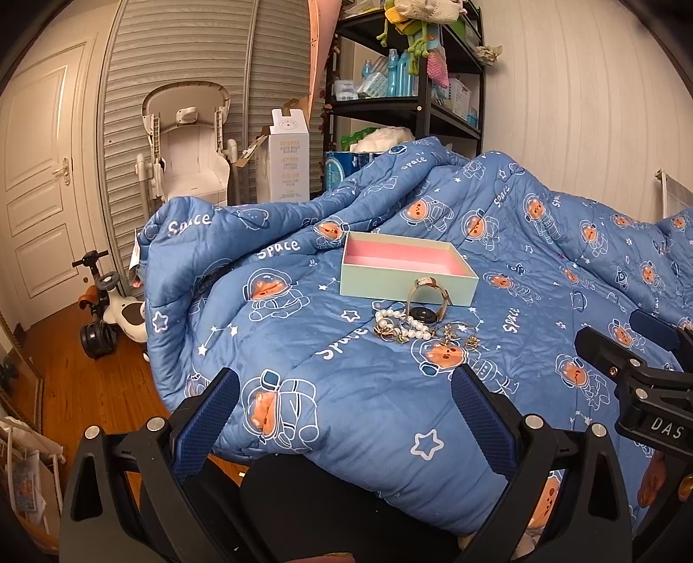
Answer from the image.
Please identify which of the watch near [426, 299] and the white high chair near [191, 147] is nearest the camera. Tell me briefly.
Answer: The watch is nearer.
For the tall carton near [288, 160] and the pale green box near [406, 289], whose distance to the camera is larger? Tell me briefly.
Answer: It's the tall carton.
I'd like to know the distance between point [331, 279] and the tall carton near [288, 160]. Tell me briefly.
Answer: I get 44.3 centimetres.
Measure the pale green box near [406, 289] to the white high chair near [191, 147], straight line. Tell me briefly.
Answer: They're about 136.3 centimetres apart.
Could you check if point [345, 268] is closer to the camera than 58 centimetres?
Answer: yes
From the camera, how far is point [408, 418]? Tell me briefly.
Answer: The depth is 19.5 centimetres.
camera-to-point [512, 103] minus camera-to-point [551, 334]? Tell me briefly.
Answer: Point [512, 103] sits 69.3 centimetres further back.
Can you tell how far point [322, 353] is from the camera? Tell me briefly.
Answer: 26.0 centimetres from the camera.
